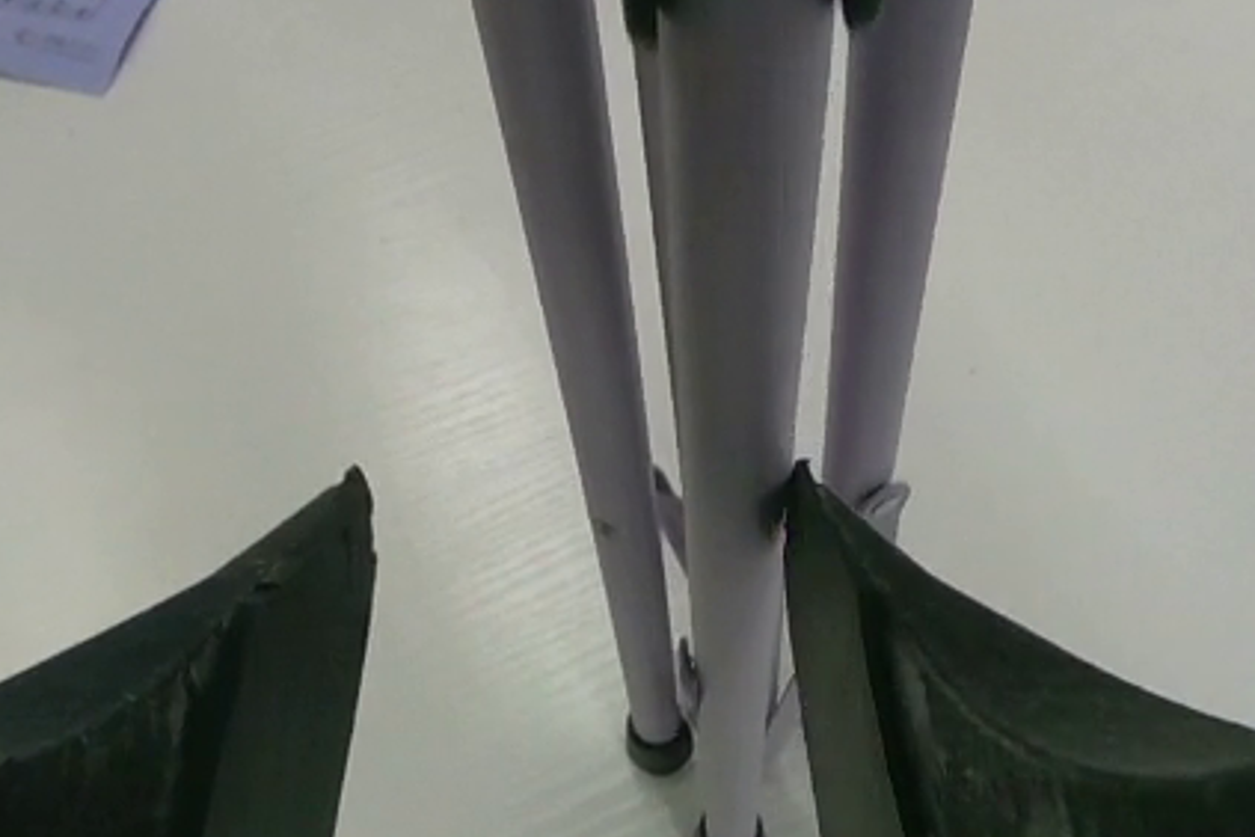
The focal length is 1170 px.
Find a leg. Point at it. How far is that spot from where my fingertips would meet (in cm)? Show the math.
Where the fingertips would meet: at (577, 514), depth ≈ 14.9 cm
Leg: at (903, 63), depth ≈ 14.9 cm
Forward = object depth - fingertip depth = 14.9 - 14.9 = 0.0 cm
Right of the fingertips ≈ 4.2 cm
Down from the fingertips ≈ -5.7 cm
Distance = √(forward² + right² + down²) = √(0.0² + 4.2² + (-5.7)²) = 7.1 cm
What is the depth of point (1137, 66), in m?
0.464
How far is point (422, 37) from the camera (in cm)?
46.7
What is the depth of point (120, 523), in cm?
37.7
